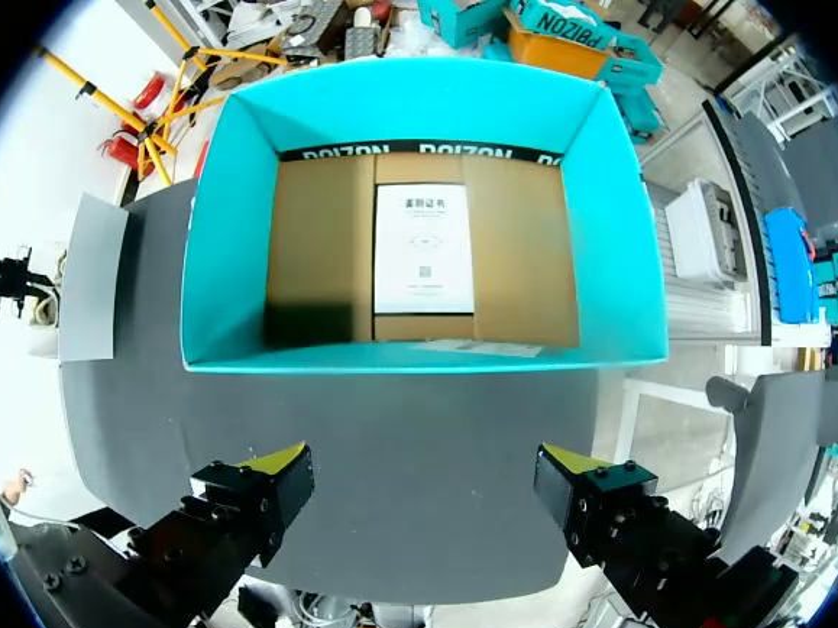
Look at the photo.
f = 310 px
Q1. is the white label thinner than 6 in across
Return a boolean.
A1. true

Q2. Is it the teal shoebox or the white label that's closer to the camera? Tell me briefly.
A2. Going with the teal shoebox.

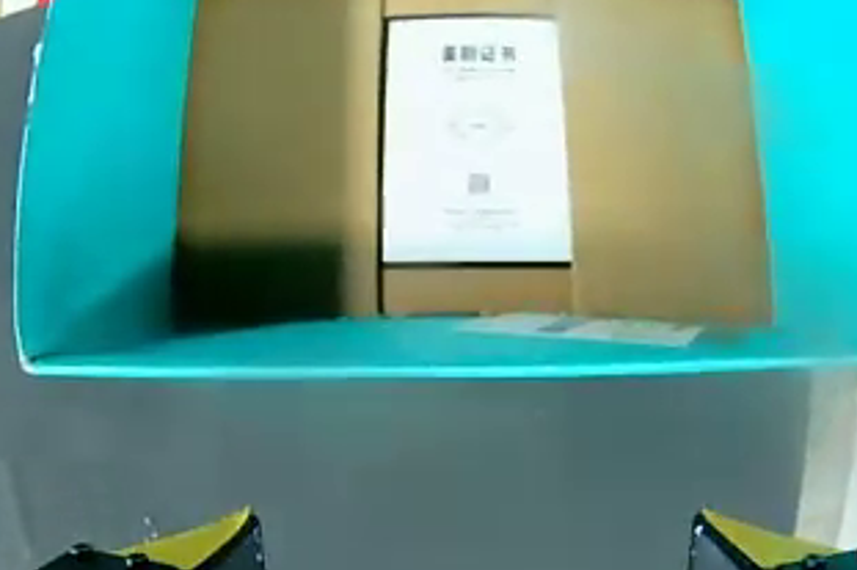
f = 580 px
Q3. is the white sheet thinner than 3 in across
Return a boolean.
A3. false

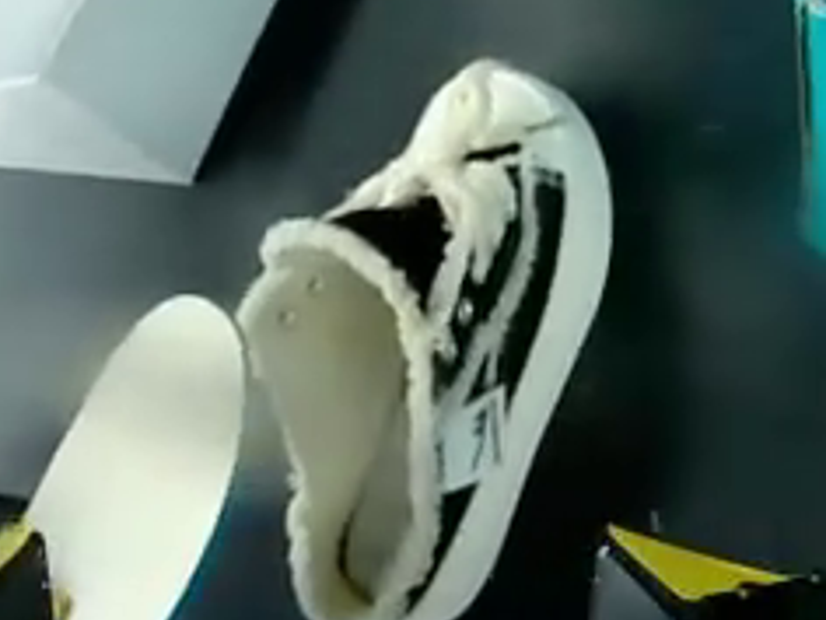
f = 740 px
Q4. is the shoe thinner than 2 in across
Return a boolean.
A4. false

